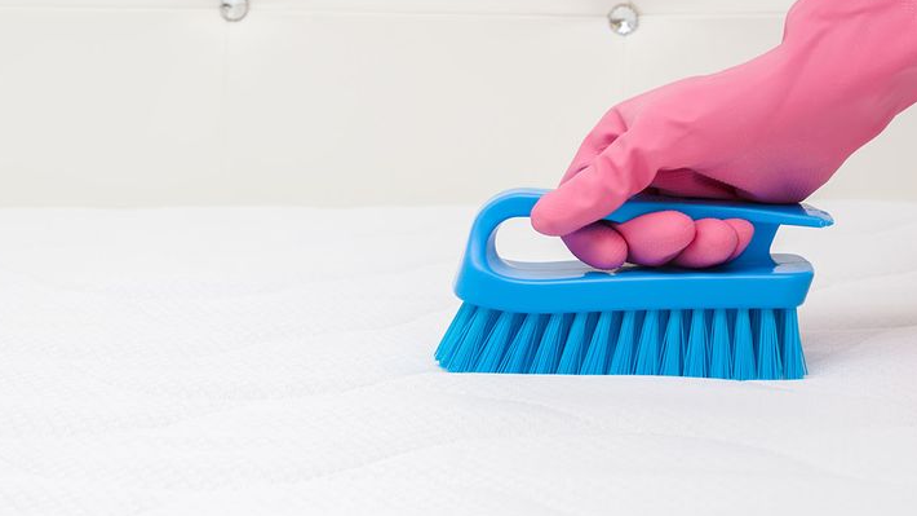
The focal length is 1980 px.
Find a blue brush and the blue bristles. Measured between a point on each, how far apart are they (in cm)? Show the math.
Blue brush: pixel (633, 304), depth ~ 82.1 cm
Blue bristles: pixel (627, 344), depth ~ 82.4 cm
Offset in the image plane ~ 1.7 cm
Depth offset = 82.4 - 82.1 = 0.3 cm
Total distance = sqrt(offset in the image plane**2 + depth offset**2) = sqrt(1.7**2 + 0.3**2) = 1.7 cm
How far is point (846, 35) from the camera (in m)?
0.822
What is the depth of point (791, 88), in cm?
82.1
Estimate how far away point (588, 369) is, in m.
0.826
